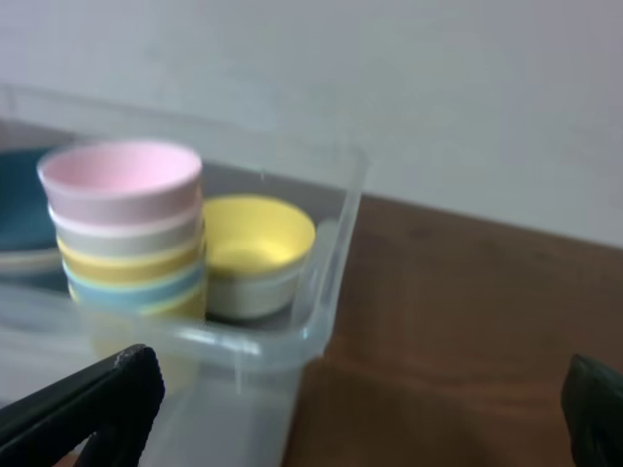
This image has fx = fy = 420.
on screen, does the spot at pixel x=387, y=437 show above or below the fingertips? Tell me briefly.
The spot at pixel x=387, y=437 appears below the fingertips in the image.
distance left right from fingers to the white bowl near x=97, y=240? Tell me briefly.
Roughly 0.120 metres to the left for the white bowl near x=97, y=240.
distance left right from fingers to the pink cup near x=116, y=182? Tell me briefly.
Roughly 0.134 metres to the left for the pink cup near x=116, y=182.
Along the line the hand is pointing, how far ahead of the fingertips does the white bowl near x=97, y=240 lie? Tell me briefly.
0.102 metres forward.
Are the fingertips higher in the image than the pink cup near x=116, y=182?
No.
